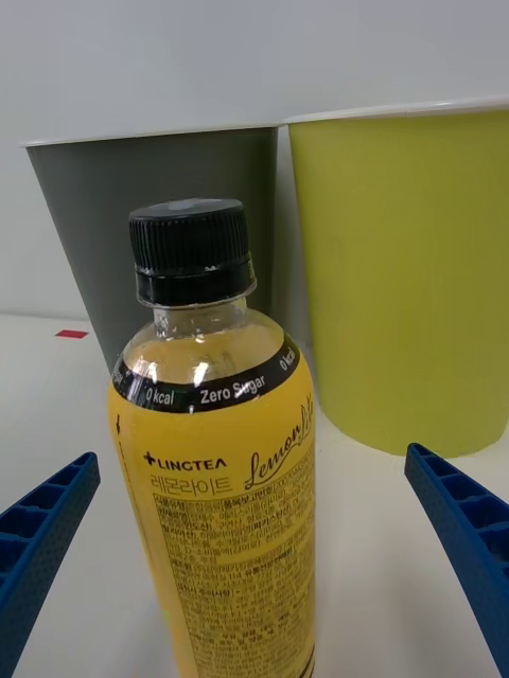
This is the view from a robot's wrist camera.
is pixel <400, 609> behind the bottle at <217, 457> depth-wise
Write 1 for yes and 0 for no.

1

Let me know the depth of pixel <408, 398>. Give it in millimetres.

281 millimetres

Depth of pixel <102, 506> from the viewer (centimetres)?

28.4 centimetres

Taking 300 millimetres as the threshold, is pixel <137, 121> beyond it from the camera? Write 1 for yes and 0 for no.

1

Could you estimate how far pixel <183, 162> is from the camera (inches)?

10.1 inches

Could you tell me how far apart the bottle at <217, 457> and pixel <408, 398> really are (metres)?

0.213 metres

